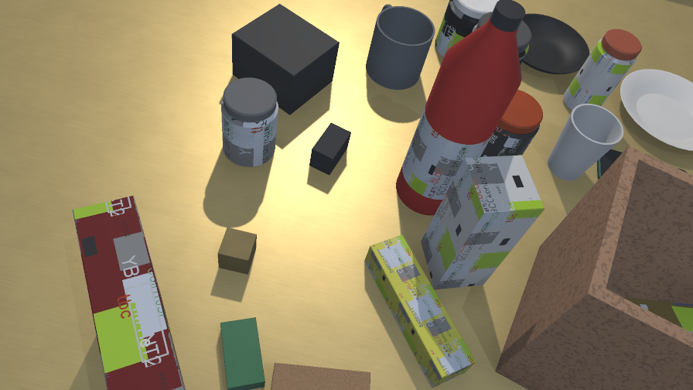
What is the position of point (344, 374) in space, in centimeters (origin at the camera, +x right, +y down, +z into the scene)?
(-0.2, 19.1, 59.9)

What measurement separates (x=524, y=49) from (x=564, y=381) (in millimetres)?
467

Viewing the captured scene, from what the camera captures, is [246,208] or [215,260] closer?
[215,260]

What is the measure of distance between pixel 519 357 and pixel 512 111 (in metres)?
0.332

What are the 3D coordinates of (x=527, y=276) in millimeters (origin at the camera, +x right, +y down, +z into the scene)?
(240, 108, 751)

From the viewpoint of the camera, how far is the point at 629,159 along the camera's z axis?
0.592m

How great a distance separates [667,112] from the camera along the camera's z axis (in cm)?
97.8

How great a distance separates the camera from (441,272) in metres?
0.691

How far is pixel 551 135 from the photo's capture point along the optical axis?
909mm

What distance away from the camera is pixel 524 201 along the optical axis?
585 millimetres

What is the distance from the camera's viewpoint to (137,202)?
0.724 meters

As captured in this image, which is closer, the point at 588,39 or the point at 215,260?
the point at 215,260

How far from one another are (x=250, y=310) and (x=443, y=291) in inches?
9.58

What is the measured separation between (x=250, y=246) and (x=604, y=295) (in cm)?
38.4

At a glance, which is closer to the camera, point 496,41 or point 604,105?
point 496,41

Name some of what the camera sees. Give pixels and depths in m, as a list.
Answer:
- plate (660, 105): 0.986 m
- cup (581, 148): 0.791 m
- block (237, 251): 0.666 m

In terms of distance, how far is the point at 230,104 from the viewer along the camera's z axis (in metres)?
0.699

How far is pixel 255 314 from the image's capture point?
664mm
